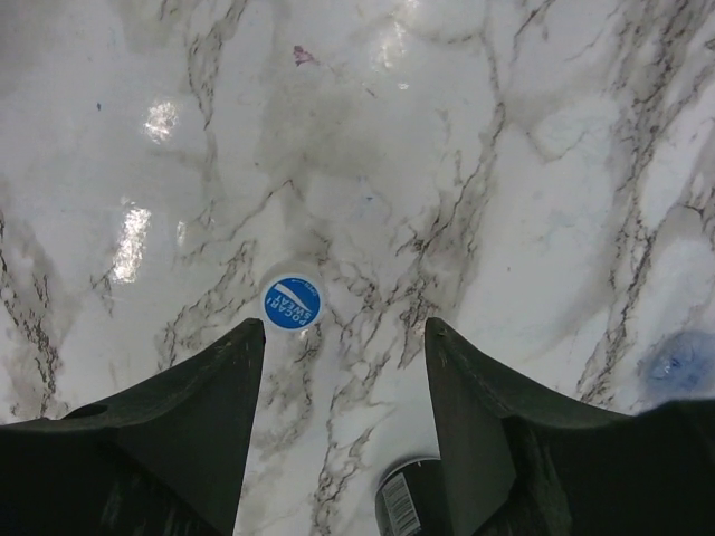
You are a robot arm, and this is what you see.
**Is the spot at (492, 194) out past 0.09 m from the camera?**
Yes

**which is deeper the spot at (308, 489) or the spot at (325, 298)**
The spot at (308, 489)

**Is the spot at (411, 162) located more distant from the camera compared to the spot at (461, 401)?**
Yes

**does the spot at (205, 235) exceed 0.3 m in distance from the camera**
No

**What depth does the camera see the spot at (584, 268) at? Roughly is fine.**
0.23 m

